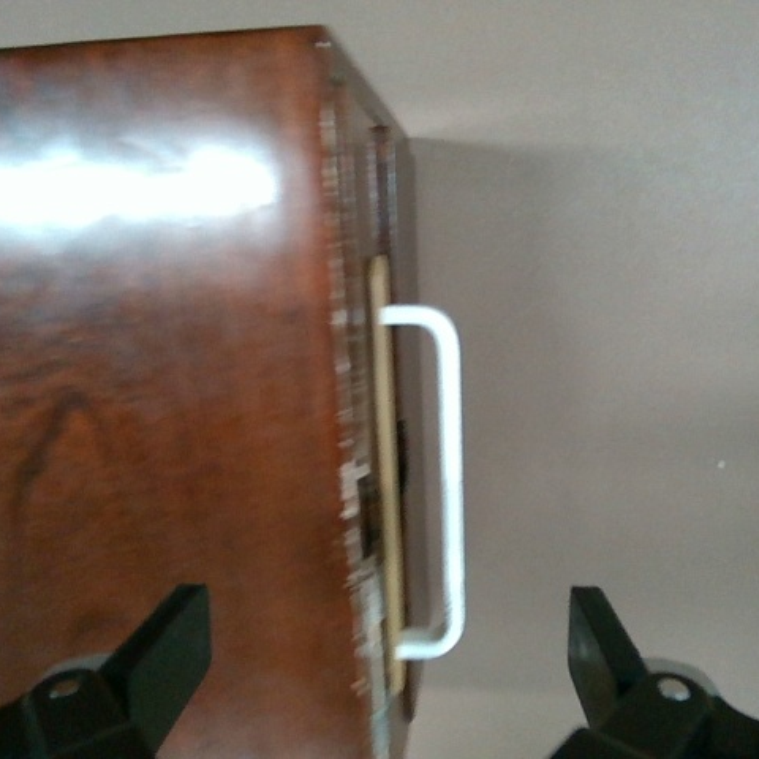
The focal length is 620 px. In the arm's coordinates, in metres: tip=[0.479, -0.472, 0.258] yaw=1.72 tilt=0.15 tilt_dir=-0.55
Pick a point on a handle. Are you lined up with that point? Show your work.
Handle: pixel (449, 476)
Going straight down, the gripper lands at: (448, 400)
Offset right in the picture ≈ 0.010 m
Offset up in the picture ≈ -0.001 m
Picture right, in the arm's axes = (cos(yaw), sin(yaw)) = (cos(1.72), sin(1.72)) = (-0.149, 0.989)
Picture up, in the arm's axes = (-sin(yaw), cos(yaw)) = (-0.989, -0.149)
Move = offset right * picture right + offset up * picture up = 0.010 * (-0.149, 0.989) + (-0.001) * (-0.989, -0.149) = (-0.001, 0.010) m
Goal = tip + move = (0.479, -0.472) + (-0.001, 0.010) = (0.478, -0.462) m
Length of the move = sqrt((-0.001)^2 + 0.010^2) = 0.010 m
Lined up (within 0.02 m)? 0.010 < 0.02, so yes
